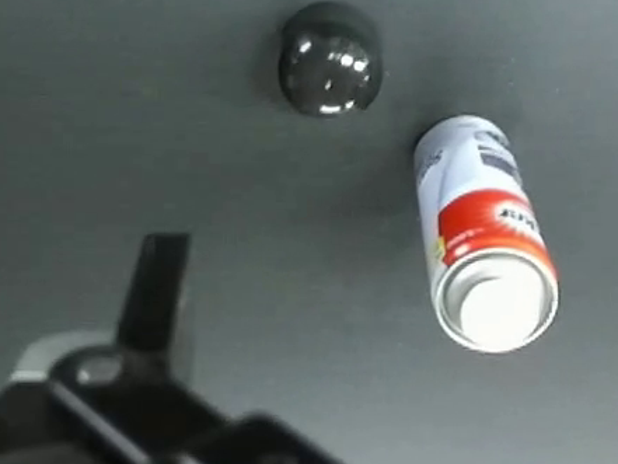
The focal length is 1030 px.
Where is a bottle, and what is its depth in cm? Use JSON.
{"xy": [485, 217], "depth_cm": 44.6}
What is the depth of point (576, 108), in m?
0.55
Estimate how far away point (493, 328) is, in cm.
42.4
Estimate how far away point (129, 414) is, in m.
0.11
